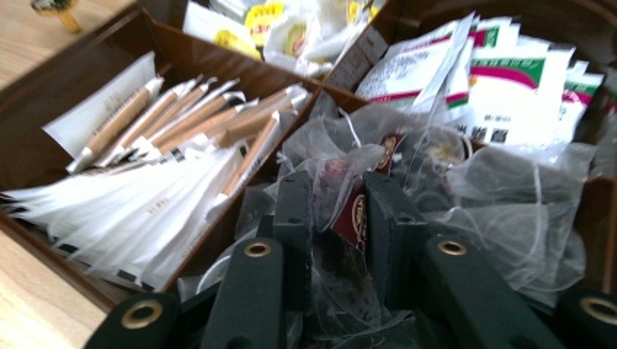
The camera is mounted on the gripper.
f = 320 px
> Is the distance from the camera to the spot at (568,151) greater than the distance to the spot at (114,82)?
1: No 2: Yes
1
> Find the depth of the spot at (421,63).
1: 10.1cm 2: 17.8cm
2
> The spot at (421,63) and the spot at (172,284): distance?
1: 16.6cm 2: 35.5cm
1
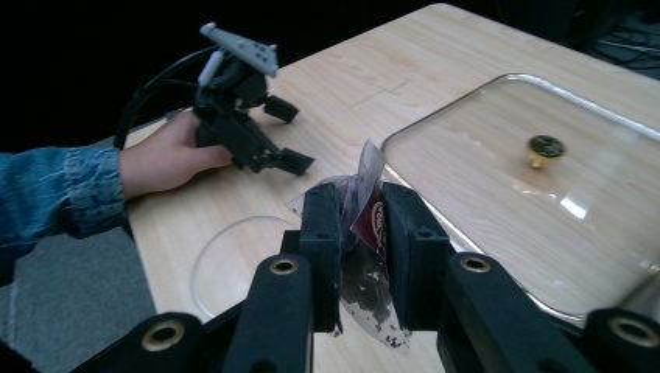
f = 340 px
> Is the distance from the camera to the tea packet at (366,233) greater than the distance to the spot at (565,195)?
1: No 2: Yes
1
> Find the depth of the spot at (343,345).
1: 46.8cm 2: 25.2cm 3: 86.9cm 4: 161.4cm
2
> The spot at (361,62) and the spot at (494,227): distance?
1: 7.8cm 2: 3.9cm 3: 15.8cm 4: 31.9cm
4
